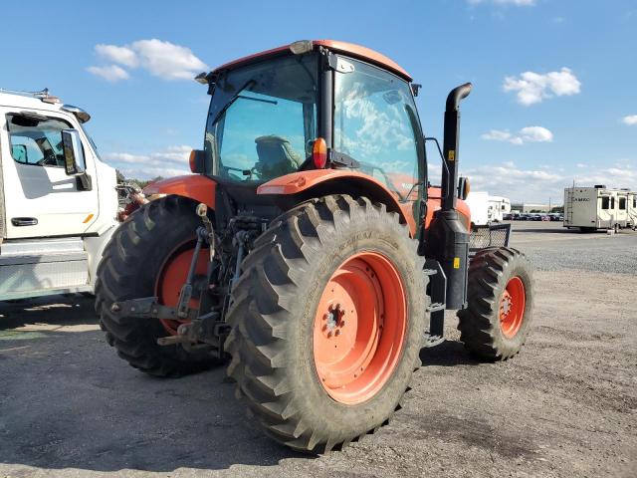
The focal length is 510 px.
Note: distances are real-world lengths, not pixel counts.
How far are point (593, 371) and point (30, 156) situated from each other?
6.91 meters

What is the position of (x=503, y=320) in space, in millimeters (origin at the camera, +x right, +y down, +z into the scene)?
(1936, 851, 5328)

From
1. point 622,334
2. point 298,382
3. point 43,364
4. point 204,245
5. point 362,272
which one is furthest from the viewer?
point 622,334

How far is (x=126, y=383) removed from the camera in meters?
4.32

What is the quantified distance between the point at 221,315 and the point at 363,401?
1154 mm

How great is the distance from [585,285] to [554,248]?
33.8ft

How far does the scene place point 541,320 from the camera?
23.8 ft

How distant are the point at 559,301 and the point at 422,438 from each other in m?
6.58

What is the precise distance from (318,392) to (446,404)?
147cm

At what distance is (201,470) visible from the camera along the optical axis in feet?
9.24

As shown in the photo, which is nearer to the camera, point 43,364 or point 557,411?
point 557,411

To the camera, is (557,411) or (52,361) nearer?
(557,411)

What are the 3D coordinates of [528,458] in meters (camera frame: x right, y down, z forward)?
(1.25, 1.31, 3.04)

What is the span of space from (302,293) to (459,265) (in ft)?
7.02

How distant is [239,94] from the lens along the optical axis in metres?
4.07

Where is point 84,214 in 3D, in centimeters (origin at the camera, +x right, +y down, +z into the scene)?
(-315, -33, 683)

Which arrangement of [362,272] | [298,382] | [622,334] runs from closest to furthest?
1. [298,382]
2. [362,272]
3. [622,334]

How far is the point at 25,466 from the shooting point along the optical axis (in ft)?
9.39

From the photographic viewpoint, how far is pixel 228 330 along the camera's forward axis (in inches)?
135

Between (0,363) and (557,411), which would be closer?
(557,411)

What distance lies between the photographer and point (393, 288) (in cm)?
351

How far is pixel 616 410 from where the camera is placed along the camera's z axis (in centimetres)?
386

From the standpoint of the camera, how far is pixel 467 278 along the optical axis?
4605mm
